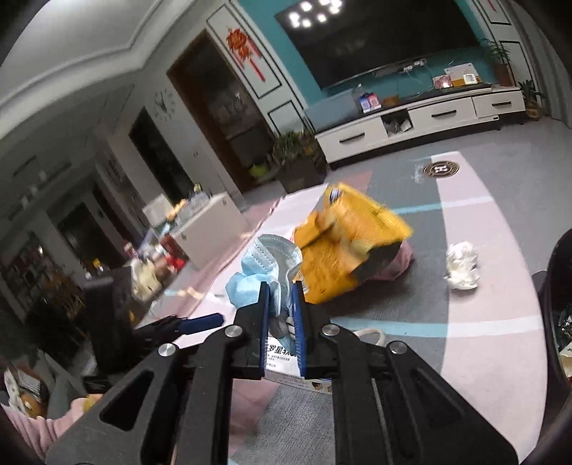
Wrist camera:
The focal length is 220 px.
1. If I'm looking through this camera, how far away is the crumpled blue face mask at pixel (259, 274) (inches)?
about 5.7 in
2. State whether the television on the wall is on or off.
The television is off, with a dark screen.
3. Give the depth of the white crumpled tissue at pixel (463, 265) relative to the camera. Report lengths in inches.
about 6.5 in
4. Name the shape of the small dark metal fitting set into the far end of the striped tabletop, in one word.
Round
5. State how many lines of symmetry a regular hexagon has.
A regular hexagon has six lines of symmetry.
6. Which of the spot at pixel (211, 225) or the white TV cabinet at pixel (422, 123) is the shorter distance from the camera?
the spot at pixel (211, 225)
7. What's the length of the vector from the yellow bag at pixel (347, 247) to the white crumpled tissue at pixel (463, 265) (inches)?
about 5.0 in
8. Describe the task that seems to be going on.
A gripper is picking up litter from a striped tabletop.
